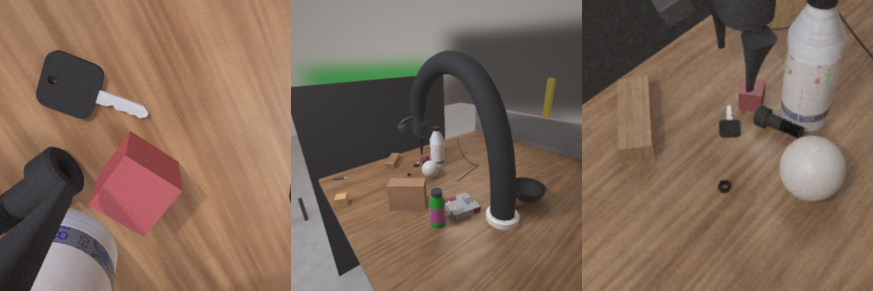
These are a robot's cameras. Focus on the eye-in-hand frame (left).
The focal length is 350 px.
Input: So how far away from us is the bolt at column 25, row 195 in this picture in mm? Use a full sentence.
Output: The range from the camera to the bolt at column 25, row 195 is 160 mm.
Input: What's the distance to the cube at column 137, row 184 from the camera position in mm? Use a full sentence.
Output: From where the picture was taken, the cube at column 137, row 184 is about 147 mm away.
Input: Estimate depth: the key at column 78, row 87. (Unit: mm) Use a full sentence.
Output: The key at column 78, row 87 appears at a camera distance of 157 mm.
